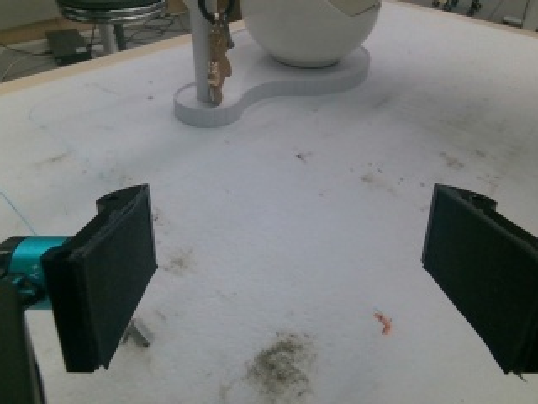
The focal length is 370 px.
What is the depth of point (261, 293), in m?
0.183
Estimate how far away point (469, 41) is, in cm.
51.0
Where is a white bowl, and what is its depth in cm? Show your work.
Pixel: (308, 31)
Endpoints: (251, 33), (367, 33)
Size in pixels = 367 - 251 = 116 px
Real size ≈ 10.8 cm
Distance = focal length × real size / size in pixels = 370 × 10.8 / 116 = 34.4 cm
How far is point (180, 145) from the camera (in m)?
0.281
